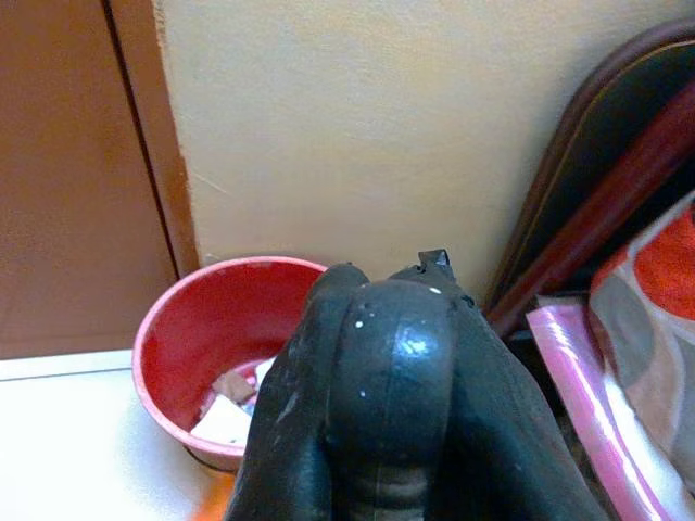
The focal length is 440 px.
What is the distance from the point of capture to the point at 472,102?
0.54m

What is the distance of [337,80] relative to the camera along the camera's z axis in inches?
19.23

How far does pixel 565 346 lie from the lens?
553 mm

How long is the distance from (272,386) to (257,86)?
0.47 m

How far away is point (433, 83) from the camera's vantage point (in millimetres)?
509

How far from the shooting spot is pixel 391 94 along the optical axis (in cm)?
51.2

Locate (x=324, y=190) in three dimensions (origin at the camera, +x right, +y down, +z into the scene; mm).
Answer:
(-34, -91, 612)

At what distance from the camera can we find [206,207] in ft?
1.99

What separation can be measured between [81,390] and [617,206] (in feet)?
3.03

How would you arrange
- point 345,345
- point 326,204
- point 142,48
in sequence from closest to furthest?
point 345,345 → point 142,48 → point 326,204

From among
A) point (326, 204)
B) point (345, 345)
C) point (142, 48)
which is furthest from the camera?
point (326, 204)

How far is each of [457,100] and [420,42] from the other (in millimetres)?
93

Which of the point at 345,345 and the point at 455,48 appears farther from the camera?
the point at 455,48

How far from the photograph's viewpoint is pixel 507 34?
478 mm

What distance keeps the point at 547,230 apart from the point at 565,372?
19.2 centimetres

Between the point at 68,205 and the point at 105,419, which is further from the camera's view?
the point at 105,419

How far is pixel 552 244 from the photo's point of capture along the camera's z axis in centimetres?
59.1

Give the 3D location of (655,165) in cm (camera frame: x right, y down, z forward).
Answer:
(31.1, -9.2, 44.5)

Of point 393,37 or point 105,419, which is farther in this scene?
point 105,419

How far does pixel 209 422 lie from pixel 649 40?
70.4cm

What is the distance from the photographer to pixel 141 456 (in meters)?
0.75

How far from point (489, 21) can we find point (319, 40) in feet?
0.59

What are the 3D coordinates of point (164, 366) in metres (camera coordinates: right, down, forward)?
(-0.273, 0.164, 0.649)
